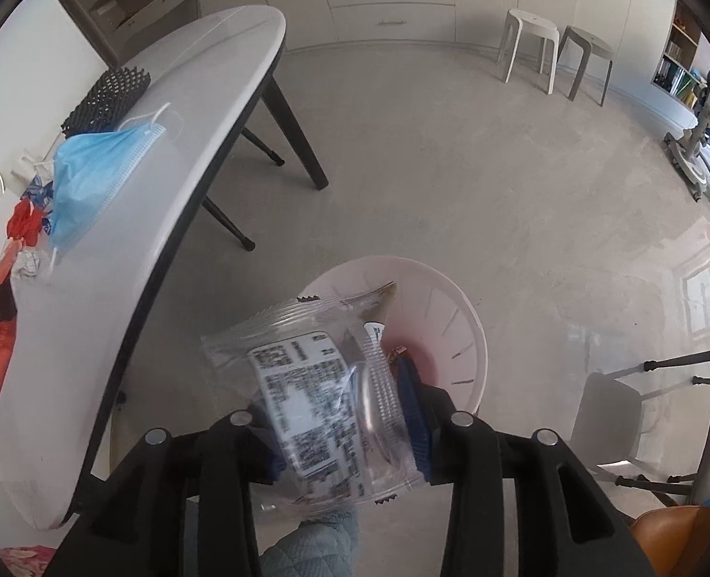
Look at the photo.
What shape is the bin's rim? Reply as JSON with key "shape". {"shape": "round"}
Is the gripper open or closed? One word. Closed
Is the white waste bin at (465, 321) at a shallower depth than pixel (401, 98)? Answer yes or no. yes
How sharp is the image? Fairly clear, slightly soft
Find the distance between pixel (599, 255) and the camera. 80.1 cm
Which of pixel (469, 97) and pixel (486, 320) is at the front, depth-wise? pixel (486, 320)
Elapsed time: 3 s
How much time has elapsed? 3 seconds have elapsed.
